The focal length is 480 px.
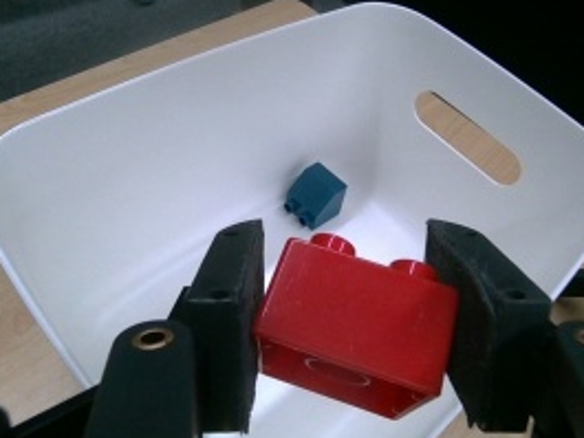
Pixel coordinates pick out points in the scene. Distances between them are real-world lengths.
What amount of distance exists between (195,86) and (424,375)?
0.194m

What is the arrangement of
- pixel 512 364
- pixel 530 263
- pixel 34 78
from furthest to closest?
pixel 34 78, pixel 530 263, pixel 512 364

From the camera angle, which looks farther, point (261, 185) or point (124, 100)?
point (261, 185)

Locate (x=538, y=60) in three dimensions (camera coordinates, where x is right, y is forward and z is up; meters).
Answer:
(0.474, 0.916, 0.304)

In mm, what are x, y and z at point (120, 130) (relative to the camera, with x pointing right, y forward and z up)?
(-78, 220, 40)

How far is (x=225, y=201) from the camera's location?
0.328 meters

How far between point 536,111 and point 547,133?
0.53 inches

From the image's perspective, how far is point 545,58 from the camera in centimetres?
90.5

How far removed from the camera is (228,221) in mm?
338

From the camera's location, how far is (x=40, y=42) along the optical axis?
1.413 metres

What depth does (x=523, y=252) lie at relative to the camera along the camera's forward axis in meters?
0.289

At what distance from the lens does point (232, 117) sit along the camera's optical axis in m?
0.273

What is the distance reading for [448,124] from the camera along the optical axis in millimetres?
465

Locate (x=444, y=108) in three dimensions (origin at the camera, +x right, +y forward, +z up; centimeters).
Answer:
(15.2, 47.9, 11.0)

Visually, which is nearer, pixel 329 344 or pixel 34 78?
pixel 329 344

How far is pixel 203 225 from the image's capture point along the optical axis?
1.064 ft

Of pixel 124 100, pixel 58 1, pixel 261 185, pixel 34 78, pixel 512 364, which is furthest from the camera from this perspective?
pixel 58 1

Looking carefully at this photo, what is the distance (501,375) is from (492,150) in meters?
0.419

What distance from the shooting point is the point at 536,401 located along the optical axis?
72mm

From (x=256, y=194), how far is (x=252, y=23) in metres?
0.252

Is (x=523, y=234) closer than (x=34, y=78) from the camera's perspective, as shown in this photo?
Yes
